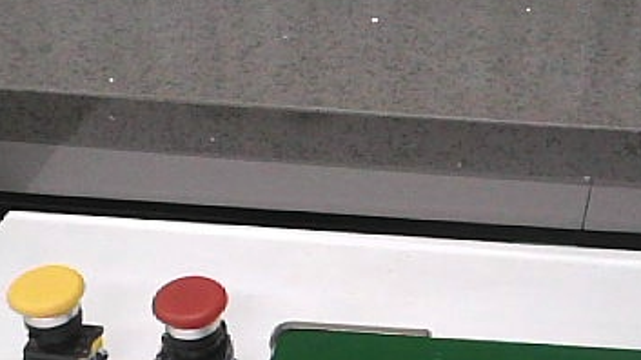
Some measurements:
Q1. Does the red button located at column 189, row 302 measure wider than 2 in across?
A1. no

